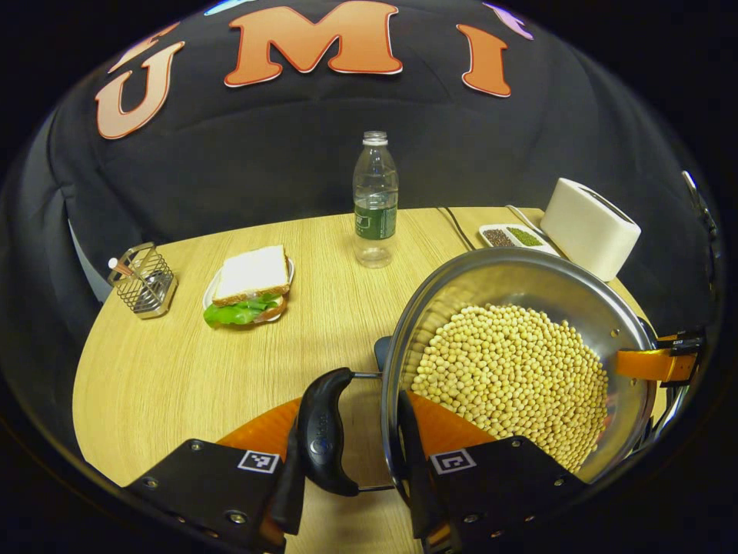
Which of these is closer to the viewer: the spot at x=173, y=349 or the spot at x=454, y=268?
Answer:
Comparing the spot at x=173, y=349 and the spot at x=454, y=268, the smaller distance from the camera belongs to the spot at x=454, y=268.
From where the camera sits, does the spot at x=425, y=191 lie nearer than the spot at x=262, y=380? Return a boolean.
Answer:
False
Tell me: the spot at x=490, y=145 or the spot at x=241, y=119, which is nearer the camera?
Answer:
Of the spot at x=490, y=145 and the spot at x=241, y=119, the shallower in depth is the spot at x=241, y=119.
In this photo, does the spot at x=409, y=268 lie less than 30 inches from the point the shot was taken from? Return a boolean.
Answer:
True
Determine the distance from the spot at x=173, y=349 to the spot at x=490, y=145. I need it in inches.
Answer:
The estimated distance from the spot at x=490, y=145 to the spot at x=173, y=349 is 26.9 inches.
